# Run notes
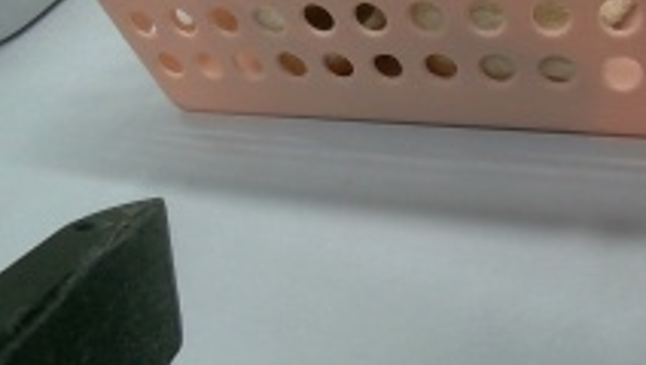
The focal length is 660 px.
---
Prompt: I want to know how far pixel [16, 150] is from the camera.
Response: 9.9in.

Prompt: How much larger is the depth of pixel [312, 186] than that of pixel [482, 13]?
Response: 1.5in.

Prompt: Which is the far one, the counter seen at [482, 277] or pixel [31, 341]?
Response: The counter seen at [482, 277].

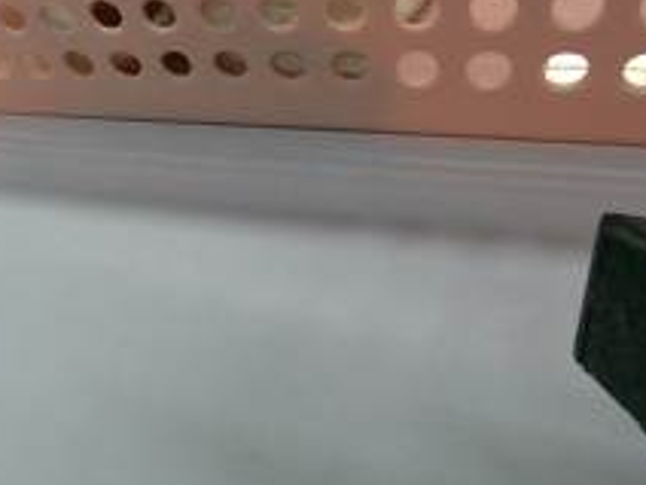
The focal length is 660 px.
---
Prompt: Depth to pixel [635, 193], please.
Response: 6.1in.

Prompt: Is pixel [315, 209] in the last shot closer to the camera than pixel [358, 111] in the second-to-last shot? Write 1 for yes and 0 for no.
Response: 1

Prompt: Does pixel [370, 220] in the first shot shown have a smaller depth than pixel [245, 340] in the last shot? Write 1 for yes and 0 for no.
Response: 0

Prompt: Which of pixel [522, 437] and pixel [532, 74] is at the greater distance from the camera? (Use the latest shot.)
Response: Pixel [532, 74].

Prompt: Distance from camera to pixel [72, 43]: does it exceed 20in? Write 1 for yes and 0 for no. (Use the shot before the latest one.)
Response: 0

